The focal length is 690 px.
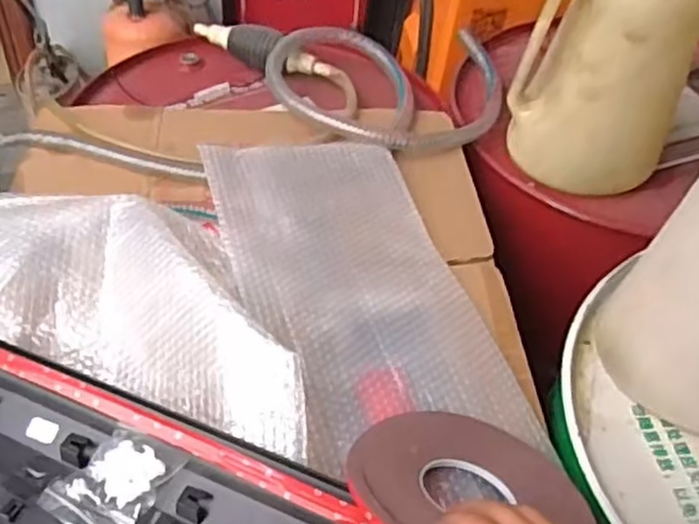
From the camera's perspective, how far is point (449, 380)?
26.27 inches

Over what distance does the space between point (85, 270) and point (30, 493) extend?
0.841 feet

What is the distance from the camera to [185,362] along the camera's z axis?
62.0 centimetres

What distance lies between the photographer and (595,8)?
0.862m

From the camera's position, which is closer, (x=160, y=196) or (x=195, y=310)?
(x=195, y=310)

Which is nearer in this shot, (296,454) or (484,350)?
(296,454)

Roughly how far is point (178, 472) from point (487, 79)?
0.839 metres

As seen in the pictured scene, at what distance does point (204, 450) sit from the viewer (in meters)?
0.544

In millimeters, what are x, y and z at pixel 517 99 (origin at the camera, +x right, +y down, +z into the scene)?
(212, -203, 987)

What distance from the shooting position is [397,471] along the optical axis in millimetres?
540

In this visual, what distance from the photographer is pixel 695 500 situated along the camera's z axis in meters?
0.593

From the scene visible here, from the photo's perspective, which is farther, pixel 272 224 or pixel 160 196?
pixel 160 196

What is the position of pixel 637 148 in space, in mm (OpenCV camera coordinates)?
(349, -131, 944)

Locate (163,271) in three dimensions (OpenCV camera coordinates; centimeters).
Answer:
(-18.6, 1.0, 67.1)

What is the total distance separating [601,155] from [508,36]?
1.467 feet

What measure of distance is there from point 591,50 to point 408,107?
0.825ft

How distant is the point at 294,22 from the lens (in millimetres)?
1989

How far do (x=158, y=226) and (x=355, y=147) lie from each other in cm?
31.2

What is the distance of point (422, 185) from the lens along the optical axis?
0.905 meters

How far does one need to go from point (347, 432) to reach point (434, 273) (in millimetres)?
245

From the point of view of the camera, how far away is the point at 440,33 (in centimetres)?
164.8

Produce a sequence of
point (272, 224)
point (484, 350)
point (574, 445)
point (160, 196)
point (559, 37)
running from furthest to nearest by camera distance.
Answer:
point (559, 37), point (160, 196), point (272, 224), point (484, 350), point (574, 445)

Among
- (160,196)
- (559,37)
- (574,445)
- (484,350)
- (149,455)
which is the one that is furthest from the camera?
(559,37)
